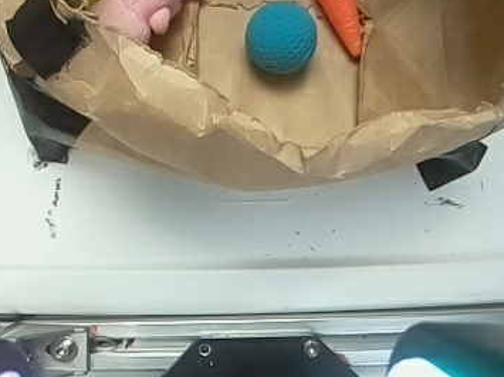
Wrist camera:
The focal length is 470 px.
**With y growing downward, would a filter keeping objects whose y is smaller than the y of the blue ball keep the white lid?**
no

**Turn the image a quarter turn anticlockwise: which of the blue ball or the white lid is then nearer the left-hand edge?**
the blue ball

